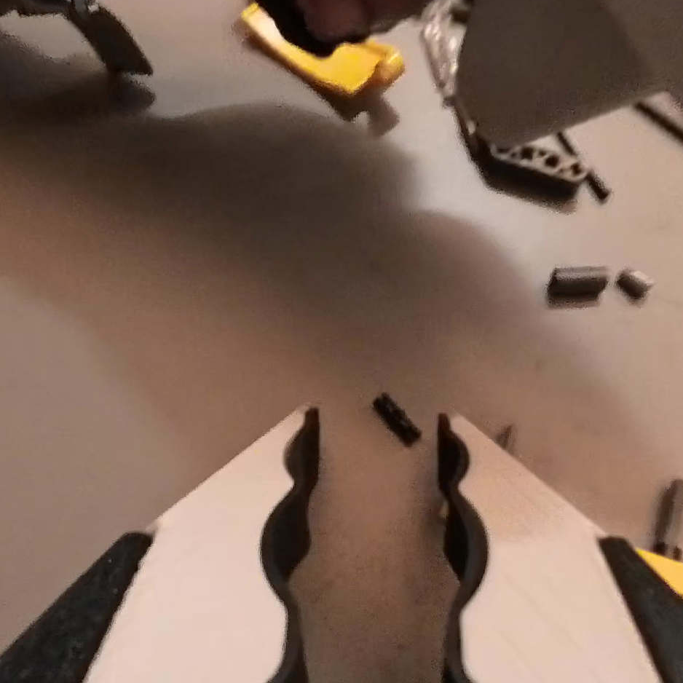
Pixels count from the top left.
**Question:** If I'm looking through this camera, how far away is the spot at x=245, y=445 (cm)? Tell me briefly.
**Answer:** Maybe 16.6 centimetres.

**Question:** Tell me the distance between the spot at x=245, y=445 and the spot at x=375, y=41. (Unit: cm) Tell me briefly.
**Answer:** 15.6 centimetres or so.

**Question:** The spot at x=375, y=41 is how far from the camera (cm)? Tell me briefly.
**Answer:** Close to 23.9 centimetres.

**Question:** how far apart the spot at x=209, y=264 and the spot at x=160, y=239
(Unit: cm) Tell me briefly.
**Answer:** 1.8 centimetres

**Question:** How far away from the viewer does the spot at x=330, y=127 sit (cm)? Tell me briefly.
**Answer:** 22.1 centimetres from the camera.

